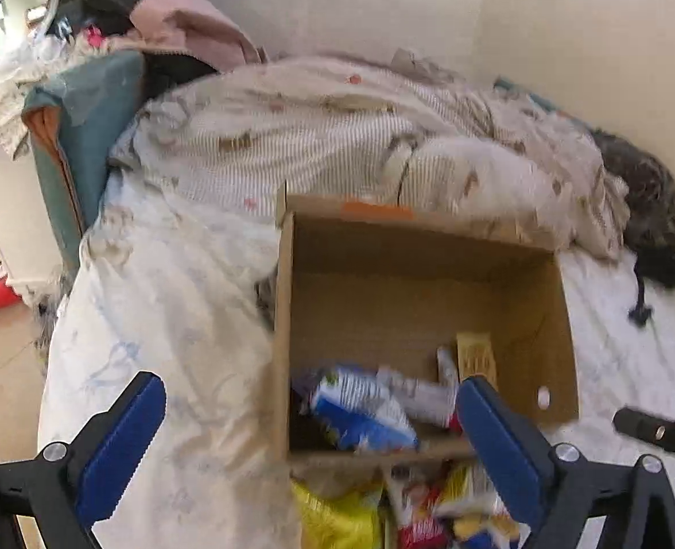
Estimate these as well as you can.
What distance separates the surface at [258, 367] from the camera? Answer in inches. ~13.2 in
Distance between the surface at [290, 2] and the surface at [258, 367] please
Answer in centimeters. ~155.3 cm
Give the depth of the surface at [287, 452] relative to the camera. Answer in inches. ~7.9 in
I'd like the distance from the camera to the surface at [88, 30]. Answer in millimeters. ~560 mm
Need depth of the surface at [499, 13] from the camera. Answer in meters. ~1.267 m
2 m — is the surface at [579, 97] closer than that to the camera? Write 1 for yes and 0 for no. 1
